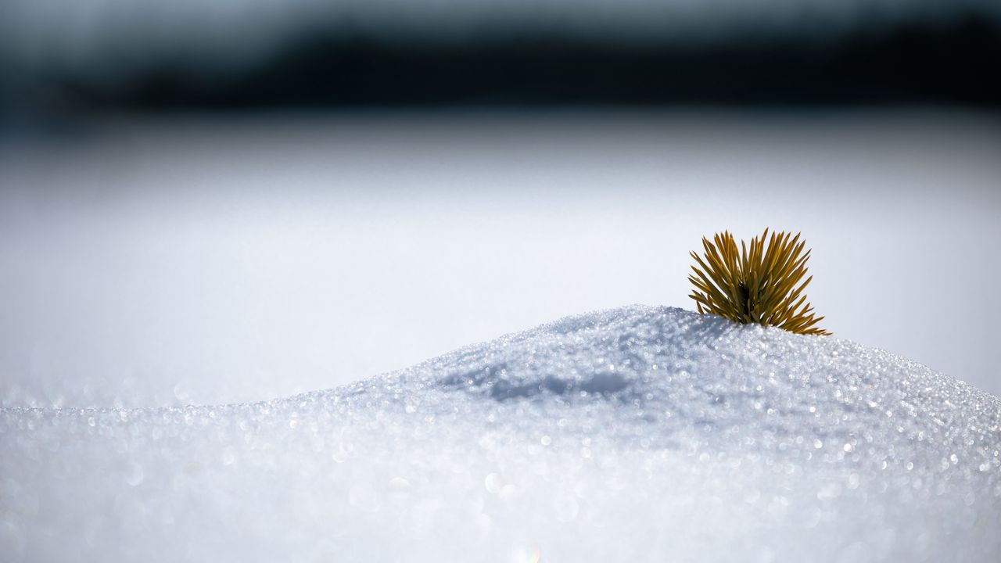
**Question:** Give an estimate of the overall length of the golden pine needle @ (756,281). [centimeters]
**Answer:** about 6.5 cm

